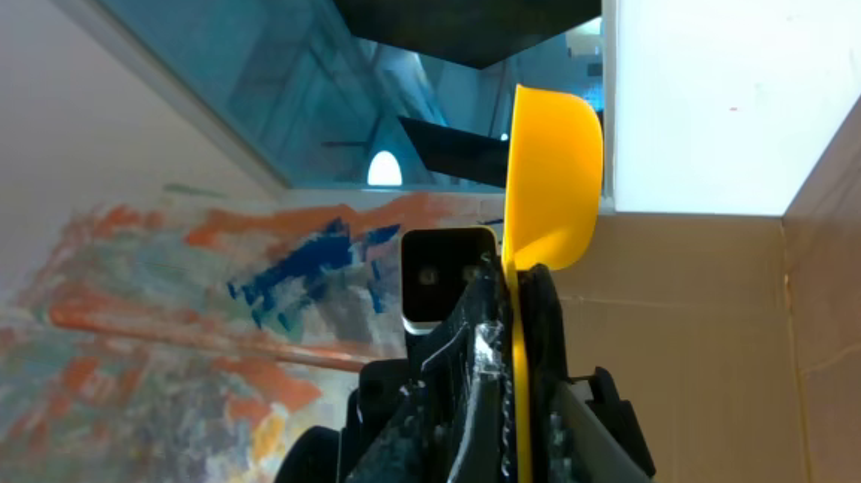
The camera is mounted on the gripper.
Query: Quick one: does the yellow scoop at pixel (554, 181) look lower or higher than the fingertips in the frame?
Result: higher
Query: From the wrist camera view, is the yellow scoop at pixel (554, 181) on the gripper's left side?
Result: no
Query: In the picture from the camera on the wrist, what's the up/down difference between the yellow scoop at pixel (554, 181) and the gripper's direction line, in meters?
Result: up 0.037 m
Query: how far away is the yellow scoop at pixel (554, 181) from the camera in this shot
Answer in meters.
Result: 0.113 m
